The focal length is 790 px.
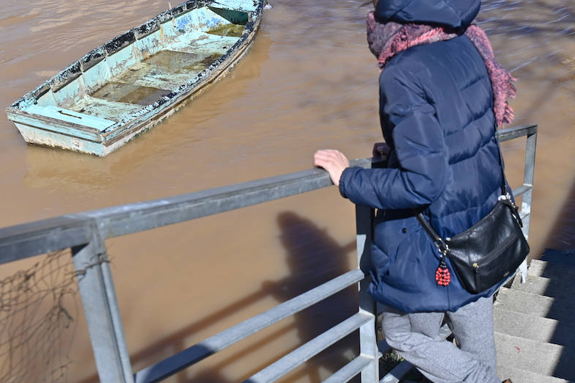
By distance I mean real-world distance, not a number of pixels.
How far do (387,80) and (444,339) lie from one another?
1.06 meters

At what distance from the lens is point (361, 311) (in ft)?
9.33

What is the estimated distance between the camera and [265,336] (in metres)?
5.78

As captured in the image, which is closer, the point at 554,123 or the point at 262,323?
the point at 262,323

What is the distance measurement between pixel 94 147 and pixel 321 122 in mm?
2498

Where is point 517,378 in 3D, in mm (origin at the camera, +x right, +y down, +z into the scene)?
(950, 772, 3241)

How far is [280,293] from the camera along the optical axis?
6.42 metres

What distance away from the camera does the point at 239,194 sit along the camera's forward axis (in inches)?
81.1

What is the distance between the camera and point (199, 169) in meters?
8.62

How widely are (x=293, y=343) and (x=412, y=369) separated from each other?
98.7 inches

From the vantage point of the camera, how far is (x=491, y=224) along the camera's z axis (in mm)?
2537

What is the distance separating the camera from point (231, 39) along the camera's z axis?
36.0 feet

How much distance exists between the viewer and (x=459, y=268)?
2.50m

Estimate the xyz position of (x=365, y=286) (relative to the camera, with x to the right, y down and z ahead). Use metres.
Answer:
(0.28, 0.34, 2.81)

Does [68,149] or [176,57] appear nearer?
[68,149]

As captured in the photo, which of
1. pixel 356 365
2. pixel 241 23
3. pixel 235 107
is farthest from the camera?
pixel 241 23

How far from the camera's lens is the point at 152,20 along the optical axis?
1081 centimetres

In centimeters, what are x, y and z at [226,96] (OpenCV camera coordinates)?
(-76, -120, 1004)

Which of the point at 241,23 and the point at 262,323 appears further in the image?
the point at 241,23

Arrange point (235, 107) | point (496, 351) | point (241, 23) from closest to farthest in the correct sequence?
point (496, 351), point (235, 107), point (241, 23)

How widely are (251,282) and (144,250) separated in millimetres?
1077

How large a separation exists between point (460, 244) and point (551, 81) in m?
7.32

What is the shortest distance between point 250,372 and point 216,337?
3522 mm
